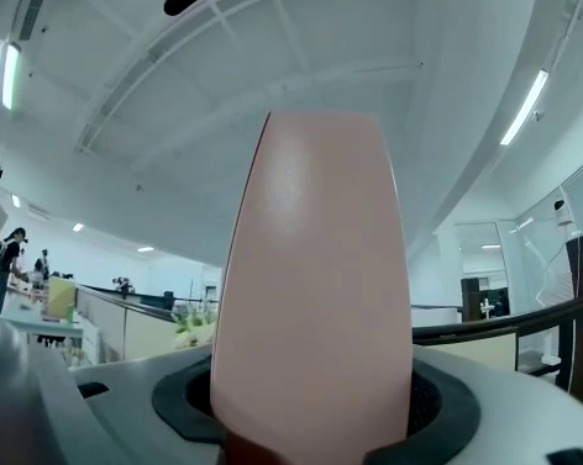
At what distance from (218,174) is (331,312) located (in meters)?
4.065

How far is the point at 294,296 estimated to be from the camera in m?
0.059

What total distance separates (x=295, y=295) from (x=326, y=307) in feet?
0.036

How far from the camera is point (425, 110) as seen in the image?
5.933 feet

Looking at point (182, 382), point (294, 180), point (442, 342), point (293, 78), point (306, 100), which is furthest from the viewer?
point (306, 100)

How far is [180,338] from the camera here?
1.429 ft

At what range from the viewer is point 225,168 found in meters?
3.507

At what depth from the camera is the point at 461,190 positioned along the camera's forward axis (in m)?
1.508

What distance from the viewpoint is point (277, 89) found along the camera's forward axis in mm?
2173

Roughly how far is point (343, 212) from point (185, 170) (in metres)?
4.209

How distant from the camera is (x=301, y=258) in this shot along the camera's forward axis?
0.065m

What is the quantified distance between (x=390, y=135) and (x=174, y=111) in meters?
3.338

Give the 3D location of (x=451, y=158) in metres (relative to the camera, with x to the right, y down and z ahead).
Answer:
(1.588, -0.796, 1.444)

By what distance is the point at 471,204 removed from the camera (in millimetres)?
2413

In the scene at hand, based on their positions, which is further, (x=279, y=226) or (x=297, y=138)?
(x=297, y=138)

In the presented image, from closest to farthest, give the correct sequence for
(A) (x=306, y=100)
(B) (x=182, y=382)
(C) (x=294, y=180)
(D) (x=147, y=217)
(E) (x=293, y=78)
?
(B) (x=182, y=382) < (C) (x=294, y=180) < (E) (x=293, y=78) < (A) (x=306, y=100) < (D) (x=147, y=217)

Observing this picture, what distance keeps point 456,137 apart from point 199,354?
2.195 meters

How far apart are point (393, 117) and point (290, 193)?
10.317ft

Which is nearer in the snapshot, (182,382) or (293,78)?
(182,382)

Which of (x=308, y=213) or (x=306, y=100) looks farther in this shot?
(x=306, y=100)

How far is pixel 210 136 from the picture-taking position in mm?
2848

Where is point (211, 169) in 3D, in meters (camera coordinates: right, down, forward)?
(-1.574, -1.248, 3.521)

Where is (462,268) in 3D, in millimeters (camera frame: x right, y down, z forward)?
(2631, 509, 2158)
